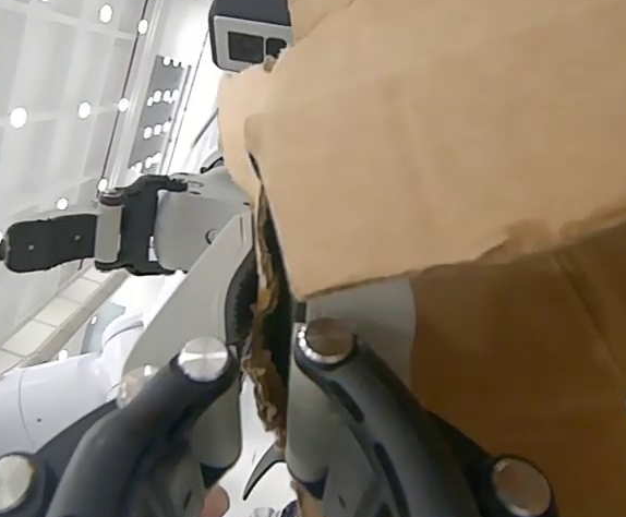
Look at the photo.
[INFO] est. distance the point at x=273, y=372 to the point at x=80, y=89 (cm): 541.5
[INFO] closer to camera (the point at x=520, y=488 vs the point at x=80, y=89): point at x=520, y=488
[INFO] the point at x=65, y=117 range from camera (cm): 472.4
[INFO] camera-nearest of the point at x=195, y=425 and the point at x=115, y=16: point at x=195, y=425
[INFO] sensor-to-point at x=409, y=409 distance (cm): 7.9
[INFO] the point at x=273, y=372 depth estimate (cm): 10.5
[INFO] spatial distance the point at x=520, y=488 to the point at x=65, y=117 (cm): 538.4
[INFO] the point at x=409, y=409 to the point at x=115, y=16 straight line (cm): 564.0
